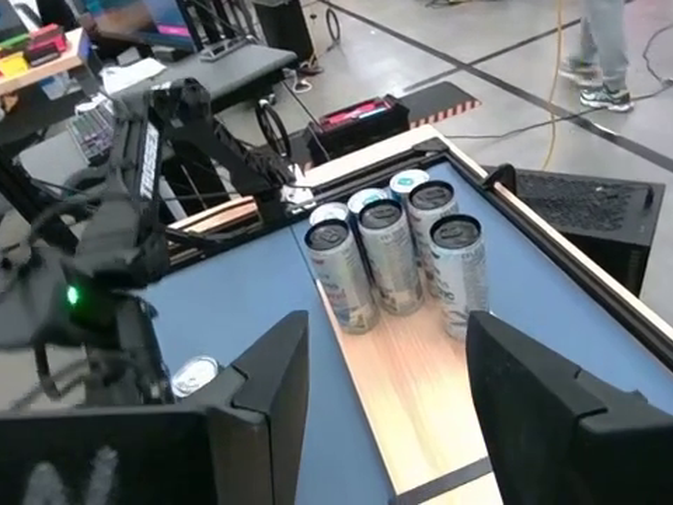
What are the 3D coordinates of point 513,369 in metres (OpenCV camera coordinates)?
(0.031, 0.021, 0.079)

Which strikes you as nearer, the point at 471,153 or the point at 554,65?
the point at 471,153

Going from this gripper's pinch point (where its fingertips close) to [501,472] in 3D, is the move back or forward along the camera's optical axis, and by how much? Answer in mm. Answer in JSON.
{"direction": "back", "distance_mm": 24}

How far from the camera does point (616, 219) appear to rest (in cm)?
106.0

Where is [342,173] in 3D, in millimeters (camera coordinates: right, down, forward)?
(15, -174, 1004)

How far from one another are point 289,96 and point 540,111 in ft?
6.70

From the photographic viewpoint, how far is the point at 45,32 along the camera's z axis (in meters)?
2.50

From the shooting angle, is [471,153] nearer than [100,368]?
No

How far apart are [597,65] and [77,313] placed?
10.371 ft

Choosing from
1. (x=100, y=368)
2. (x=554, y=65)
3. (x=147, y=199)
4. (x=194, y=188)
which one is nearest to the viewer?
(x=100, y=368)

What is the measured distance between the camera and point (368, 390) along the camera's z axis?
1.783ft

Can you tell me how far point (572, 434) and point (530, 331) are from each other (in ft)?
1.89

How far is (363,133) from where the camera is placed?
7.729 ft

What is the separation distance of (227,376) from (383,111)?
7.809 feet

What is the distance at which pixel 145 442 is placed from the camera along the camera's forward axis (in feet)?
0.12

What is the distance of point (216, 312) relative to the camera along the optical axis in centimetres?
77.9

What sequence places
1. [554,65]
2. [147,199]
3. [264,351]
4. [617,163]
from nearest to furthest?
[264,351] → [147,199] → [617,163] → [554,65]

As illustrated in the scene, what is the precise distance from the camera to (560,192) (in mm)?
1179

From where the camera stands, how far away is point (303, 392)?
0.302ft

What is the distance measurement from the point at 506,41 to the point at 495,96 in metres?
0.94

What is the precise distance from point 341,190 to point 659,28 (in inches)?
130.10

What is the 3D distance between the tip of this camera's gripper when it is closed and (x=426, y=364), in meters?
0.46

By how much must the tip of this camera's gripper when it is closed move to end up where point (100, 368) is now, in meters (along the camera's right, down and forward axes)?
(-0.190, 0.067, 0.233)

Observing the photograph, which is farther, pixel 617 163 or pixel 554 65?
pixel 554 65

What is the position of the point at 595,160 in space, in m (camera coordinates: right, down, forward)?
(1.260, -0.447, 2.169)

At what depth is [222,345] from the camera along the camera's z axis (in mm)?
717

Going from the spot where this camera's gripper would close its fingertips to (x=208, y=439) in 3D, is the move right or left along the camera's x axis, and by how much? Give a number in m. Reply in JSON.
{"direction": "left", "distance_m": 0.028}
